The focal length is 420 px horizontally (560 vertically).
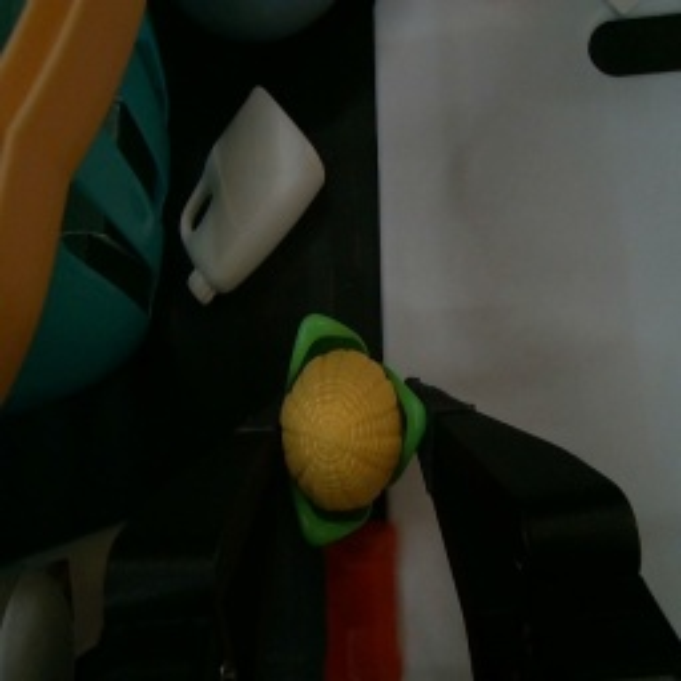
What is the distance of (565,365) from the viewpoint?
174mm

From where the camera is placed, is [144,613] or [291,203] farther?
[291,203]

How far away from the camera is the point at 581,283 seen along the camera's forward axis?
0.18 m

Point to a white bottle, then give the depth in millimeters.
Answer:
(248, 190), 170 millimeters

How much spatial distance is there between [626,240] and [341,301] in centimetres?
12.4

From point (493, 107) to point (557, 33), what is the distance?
0.131 feet

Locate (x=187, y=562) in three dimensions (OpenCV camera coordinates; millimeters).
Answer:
(-26, 28, 70)

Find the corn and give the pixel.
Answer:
(344, 429)

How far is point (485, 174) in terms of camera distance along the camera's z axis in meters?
0.18

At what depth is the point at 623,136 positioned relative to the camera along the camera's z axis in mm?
182

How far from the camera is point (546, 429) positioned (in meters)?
0.17

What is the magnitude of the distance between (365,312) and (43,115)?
127mm

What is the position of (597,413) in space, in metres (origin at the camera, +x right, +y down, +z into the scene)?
(0.106, 0.022, 0.171)

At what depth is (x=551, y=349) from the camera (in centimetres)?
17.5

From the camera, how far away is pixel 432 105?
0.19 metres

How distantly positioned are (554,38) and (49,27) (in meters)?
0.20

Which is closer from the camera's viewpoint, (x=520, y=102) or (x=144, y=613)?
(x=144, y=613)

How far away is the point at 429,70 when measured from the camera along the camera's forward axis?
0.19m
